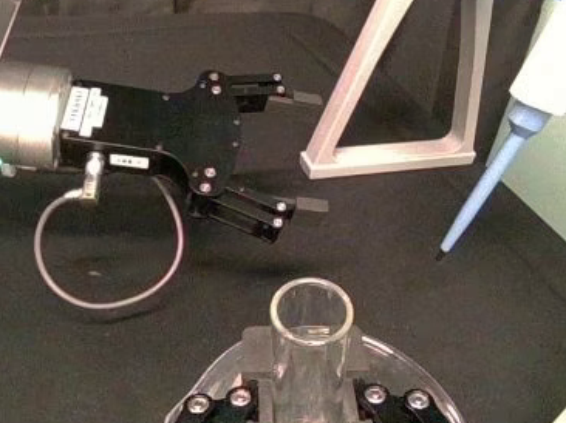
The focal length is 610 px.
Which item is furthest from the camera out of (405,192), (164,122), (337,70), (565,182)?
(565,182)

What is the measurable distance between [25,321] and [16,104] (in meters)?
0.134

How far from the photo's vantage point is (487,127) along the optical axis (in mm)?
819

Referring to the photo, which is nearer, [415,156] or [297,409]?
[297,409]

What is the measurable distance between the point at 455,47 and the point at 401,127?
0.296 m

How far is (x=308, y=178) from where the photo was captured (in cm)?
51.6

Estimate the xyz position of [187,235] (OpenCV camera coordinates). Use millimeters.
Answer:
(-68, 17, 437)

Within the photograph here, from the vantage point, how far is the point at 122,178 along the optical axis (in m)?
0.470

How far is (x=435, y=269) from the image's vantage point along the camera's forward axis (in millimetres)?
456

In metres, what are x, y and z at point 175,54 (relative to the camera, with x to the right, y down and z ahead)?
(-0.120, -0.175, 0.663)

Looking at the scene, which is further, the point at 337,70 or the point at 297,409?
the point at 337,70

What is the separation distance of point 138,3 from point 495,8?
471 millimetres

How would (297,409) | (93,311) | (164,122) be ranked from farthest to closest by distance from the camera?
(93,311) > (164,122) > (297,409)

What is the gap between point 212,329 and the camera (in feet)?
1.242

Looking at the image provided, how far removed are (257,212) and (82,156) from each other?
9.9 cm

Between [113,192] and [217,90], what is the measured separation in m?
0.147

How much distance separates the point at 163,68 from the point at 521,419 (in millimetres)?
463

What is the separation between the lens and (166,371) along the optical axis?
0.349m

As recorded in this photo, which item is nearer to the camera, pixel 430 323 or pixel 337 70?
pixel 430 323

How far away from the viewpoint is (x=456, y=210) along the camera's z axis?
51.3 centimetres

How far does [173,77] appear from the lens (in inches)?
24.52

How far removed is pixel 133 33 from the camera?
0.690m

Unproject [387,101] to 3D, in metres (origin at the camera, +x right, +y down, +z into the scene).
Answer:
(0.109, -0.117, 0.636)
